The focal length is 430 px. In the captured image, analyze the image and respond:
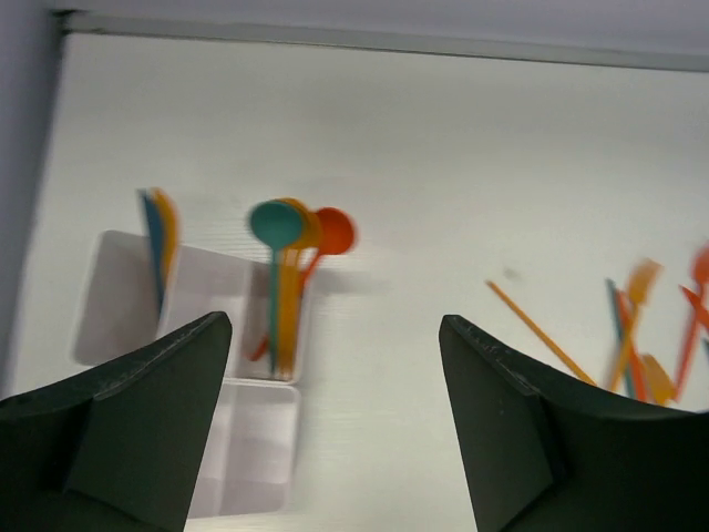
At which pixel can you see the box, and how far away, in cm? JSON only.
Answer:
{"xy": [257, 441], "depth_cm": 39.5}

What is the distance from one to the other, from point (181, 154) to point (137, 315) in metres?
0.187

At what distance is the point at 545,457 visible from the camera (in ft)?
0.229

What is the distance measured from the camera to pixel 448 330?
140 millimetres

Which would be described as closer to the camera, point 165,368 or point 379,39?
point 165,368

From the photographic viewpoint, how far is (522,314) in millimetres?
439

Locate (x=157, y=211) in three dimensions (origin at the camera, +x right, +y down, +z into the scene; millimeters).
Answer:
(-128, -41, 287)

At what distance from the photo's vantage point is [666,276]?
1.509 feet

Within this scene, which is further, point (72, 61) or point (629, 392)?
point (72, 61)

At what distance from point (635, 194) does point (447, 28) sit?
28.7cm

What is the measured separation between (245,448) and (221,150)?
0.299 m

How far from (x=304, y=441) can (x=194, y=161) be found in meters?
0.303

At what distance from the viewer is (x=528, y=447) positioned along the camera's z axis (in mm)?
76

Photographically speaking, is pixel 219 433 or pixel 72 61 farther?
pixel 72 61

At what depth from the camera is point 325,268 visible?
0.437 metres

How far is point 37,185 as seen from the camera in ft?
1.516

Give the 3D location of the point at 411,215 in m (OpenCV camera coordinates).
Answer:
(0.065, -0.060, 0.455)

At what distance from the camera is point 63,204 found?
1.419 feet
